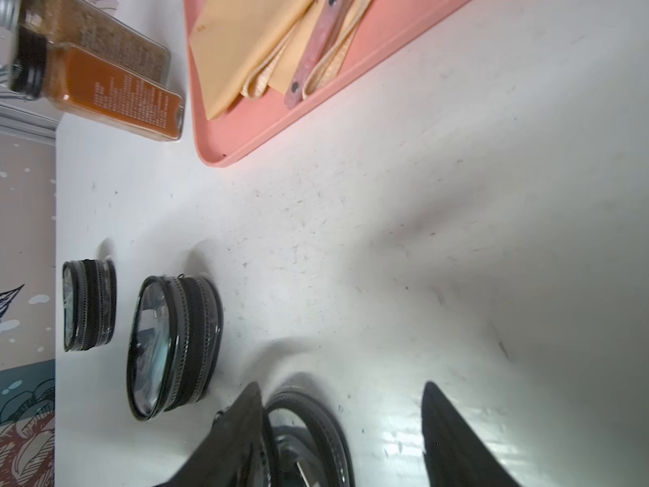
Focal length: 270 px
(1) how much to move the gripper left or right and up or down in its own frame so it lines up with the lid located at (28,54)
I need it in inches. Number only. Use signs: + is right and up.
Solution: -8.4, 4.3
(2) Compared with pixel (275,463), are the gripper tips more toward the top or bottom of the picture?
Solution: top
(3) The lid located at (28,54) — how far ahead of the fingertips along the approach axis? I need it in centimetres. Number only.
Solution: 15.3
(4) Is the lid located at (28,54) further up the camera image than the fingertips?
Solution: yes
